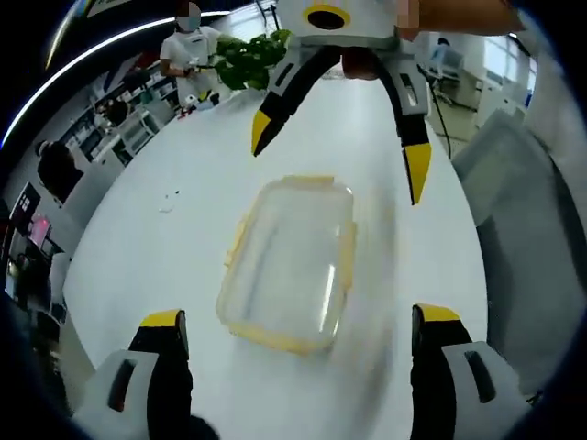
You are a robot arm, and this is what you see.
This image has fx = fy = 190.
Comparing the point at (x=426, y=167) and the point at (x=349, y=239), the more distant object is the point at (x=349, y=239).
When the point at (x=142, y=284) and the point at (x=165, y=170) are compared by distance to the camera, the closer is the point at (x=142, y=284).
The point at (x=268, y=247) lies at roughly 260 mm from the camera.
From the lens, the point at (x=341, y=182) is about 312 mm away.
Along the camera's viewing axis, the point at (x=193, y=244) is 290 mm out.
